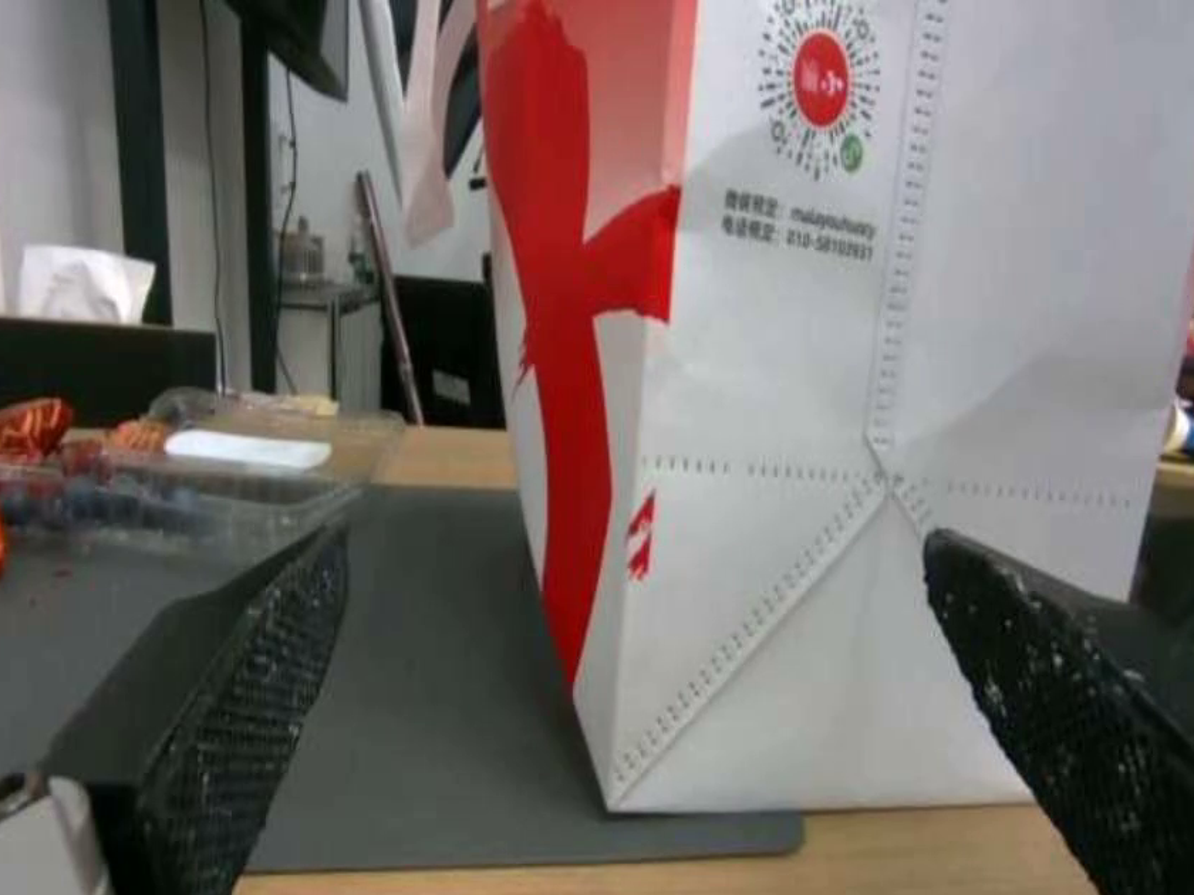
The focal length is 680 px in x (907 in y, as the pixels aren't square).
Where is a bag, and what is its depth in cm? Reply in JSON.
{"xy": [802, 428], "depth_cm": 22.4}
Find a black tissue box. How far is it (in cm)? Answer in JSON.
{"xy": [63, 362], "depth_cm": 66.3}
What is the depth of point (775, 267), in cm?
21.4
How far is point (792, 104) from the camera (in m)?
0.206
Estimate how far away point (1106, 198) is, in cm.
22.0
